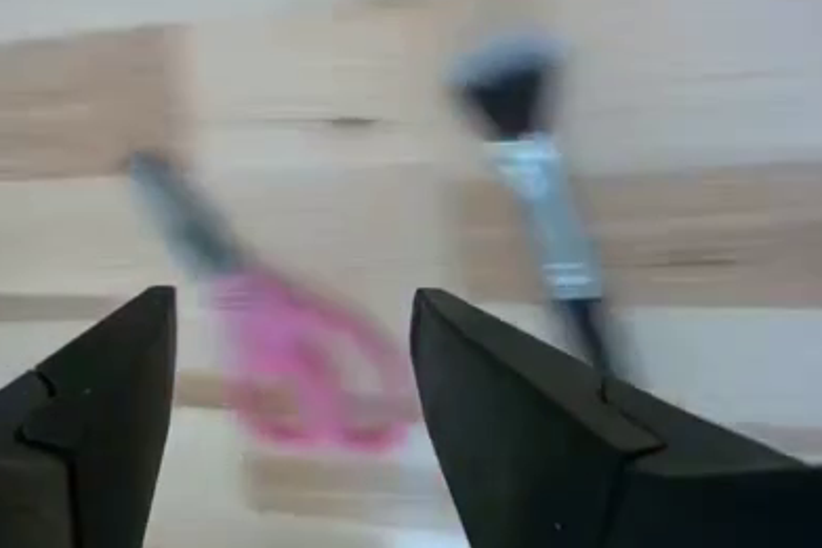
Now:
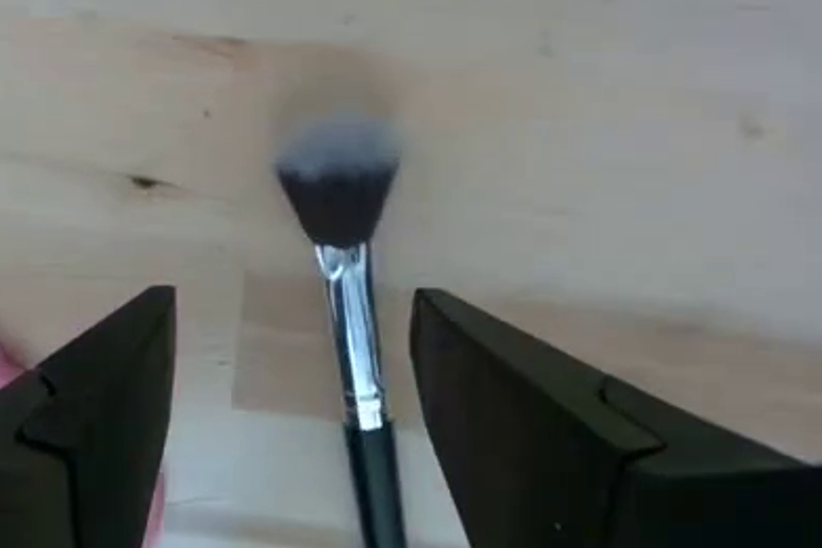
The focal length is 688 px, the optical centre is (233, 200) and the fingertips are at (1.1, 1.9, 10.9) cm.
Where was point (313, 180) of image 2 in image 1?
[485, 92]
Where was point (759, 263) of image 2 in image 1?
out of view
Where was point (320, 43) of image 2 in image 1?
out of view
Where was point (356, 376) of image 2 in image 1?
[554, 254]
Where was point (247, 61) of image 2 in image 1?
[420, 10]
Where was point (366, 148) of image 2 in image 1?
[522, 57]
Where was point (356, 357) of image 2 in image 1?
[554, 239]
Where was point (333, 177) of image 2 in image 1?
[497, 87]
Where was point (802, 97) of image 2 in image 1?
out of view
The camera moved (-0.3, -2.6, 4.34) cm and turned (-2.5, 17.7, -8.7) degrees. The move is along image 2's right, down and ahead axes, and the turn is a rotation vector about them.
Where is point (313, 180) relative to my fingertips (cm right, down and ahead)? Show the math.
Match in image 1: (485, 92)
Lens distortion: small
Corrected for the turn = (485, 92) rotated by (2.5, -17.7, 8.7) degrees = (278, 90)
Disparity in y = 90 - 180 = -90 px
Pixels from centre = 90 - 200 = -110 px
Depth = (focal length * move down - pixels from centre * move ahead) / disparity = (688 * (-2.6) - (-110) * 4.34) / (-90) = (-1788.8 - (-477.4)) / (-90) = -1311.4 / (-90) = 14.6 cm
Right of the camera = (x - centre x) * depth / focal length = (313 - 233) * 14.6 / 688 = 1.7 cm
Down from the camera = (y - centre y) * depth / focal length = (180 - 200) * 14.6 / 688 = -0.4 cm
Offset = (right, down, depth) - fingertips = (1.7, -0.4, 14.6) - (1.1, 1.9, 10.9) = (0.6, -2.3, 3.7) cm
If I closed now, would that point be between the fingertips? no
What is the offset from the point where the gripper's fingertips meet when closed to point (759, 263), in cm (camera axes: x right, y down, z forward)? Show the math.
Match in image 1: out of view, so can't triangulate
Depth ~ 15.1 cm
Right of the camera ~ 11.7 cm
Down from the camera ~ 1.4 cm
Offset = (right, down, depth) - fingertips = (11.7, 1.4, 15.1) - (1.1, 1.9, 10.9) = (10.6, -0.5, 4.2) cm
If I closed now, would that point be between the fingertips? no
